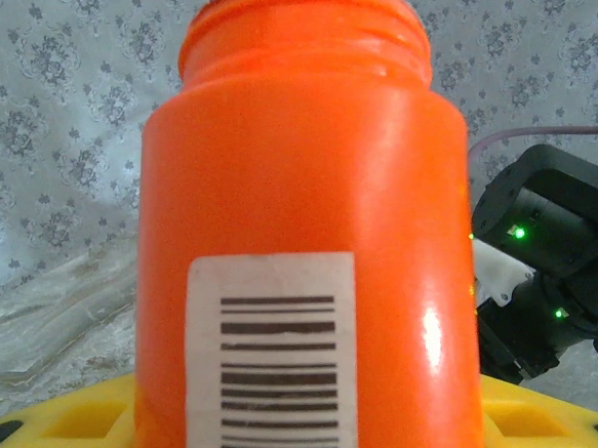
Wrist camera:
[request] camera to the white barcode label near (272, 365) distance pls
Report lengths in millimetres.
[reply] 50
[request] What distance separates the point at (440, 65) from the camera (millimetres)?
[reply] 671
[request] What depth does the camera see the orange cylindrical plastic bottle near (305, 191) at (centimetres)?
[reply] 5.2
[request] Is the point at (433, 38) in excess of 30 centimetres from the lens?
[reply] Yep.
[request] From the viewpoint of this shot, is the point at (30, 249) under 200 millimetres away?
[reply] Nope.
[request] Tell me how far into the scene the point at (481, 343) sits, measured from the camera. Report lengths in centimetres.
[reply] 31.3
